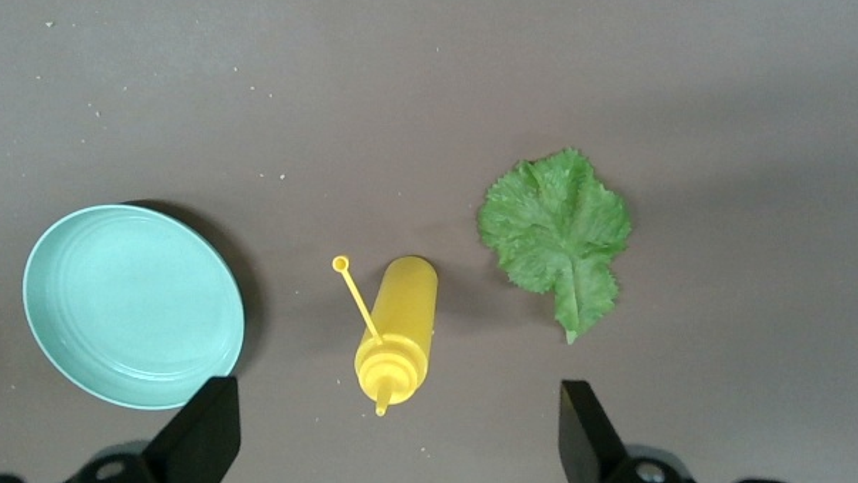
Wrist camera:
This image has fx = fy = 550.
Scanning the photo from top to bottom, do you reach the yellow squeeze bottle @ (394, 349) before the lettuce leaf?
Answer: No
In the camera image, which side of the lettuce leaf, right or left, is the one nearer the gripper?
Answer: Left
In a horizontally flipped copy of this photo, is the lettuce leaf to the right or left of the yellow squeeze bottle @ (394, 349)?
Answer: Left
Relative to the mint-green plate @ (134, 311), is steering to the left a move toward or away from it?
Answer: Toward
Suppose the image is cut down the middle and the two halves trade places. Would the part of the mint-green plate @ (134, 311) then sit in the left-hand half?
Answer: No
